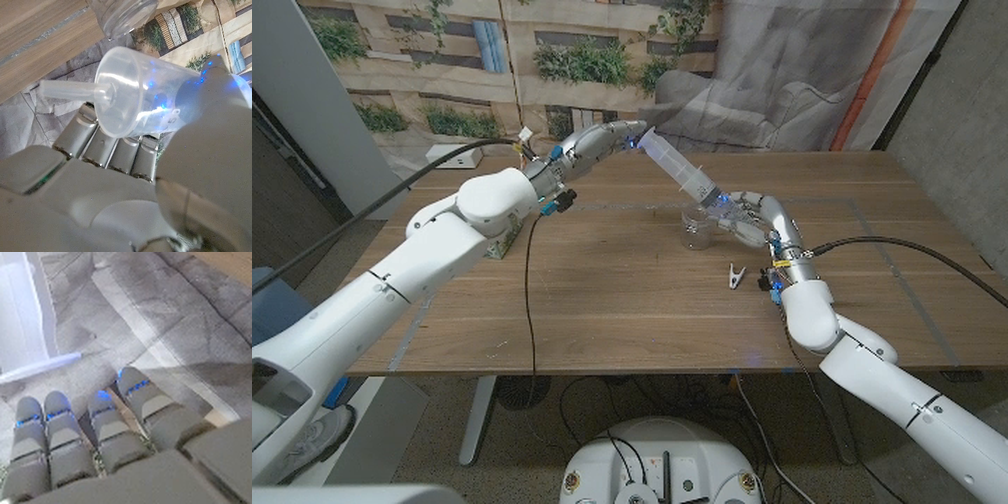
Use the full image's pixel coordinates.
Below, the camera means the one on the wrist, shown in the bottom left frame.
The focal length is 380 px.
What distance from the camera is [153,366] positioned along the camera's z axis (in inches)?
24.91

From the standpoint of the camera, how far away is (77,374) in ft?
2.165

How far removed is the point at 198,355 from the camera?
61.2 cm

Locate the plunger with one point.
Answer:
[12,259]

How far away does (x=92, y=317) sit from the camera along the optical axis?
0.676 m

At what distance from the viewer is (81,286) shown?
70.9cm

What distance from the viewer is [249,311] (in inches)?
23.69

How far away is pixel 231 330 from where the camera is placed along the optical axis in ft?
1.982

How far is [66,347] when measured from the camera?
675 millimetres
